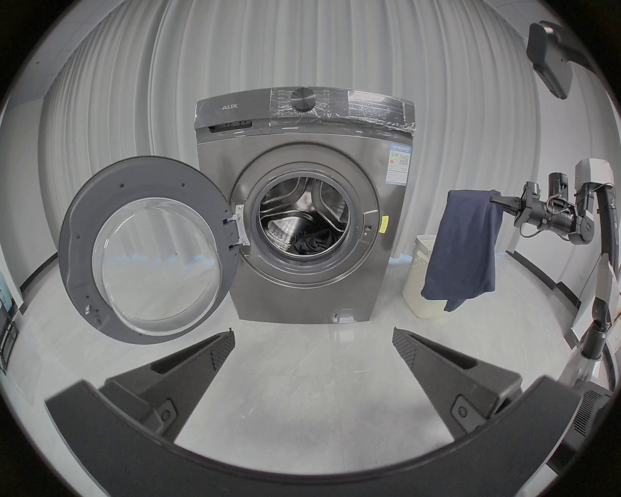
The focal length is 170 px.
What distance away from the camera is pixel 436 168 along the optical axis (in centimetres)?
88.1

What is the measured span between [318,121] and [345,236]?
353 mm

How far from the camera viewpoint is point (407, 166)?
398 mm

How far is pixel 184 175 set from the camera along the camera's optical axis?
294 millimetres

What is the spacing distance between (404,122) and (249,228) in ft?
1.723

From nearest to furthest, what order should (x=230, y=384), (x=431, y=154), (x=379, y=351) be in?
(x=230, y=384), (x=379, y=351), (x=431, y=154)

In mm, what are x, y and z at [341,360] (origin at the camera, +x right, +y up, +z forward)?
(118, -434, 568)

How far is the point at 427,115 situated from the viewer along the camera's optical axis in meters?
0.704

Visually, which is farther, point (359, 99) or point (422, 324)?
point (422, 324)

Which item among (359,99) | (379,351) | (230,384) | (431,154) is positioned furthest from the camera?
(431,154)

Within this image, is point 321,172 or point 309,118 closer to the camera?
point 309,118

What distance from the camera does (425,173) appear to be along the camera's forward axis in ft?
3.074

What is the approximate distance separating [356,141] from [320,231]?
400mm

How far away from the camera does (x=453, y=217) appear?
1.059ft

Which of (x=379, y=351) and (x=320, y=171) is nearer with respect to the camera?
(x=320, y=171)

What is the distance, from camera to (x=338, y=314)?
676mm

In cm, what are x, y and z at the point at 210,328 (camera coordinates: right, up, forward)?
(-45.7, -37.1, 65.4)

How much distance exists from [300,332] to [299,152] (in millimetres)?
673

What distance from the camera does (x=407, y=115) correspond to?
326mm

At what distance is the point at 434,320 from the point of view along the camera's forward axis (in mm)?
694

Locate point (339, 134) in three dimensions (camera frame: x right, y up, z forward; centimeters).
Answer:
(7.0, 27.8, 36.3)

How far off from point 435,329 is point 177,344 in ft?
3.915

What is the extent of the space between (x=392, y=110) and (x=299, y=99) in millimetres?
234
